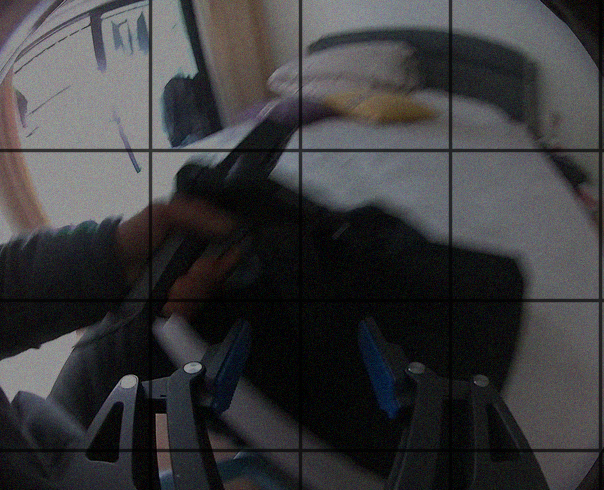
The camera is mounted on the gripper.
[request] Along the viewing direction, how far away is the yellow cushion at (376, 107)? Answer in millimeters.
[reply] 831 millimetres
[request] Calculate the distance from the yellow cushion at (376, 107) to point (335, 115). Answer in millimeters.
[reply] 257 millimetres
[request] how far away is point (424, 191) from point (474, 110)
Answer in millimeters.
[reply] 1337 millimetres
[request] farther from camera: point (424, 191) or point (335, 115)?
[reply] point (335, 115)
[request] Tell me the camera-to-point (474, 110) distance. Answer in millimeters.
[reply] 1037 millimetres
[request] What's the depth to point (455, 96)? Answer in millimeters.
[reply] 1234 millimetres
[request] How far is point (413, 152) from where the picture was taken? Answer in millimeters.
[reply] 579 millimetres
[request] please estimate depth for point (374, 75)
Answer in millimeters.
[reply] 1147 millimetres
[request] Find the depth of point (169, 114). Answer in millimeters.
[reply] 1520 millimetres
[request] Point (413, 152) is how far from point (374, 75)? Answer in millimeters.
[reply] 1000 millimetres
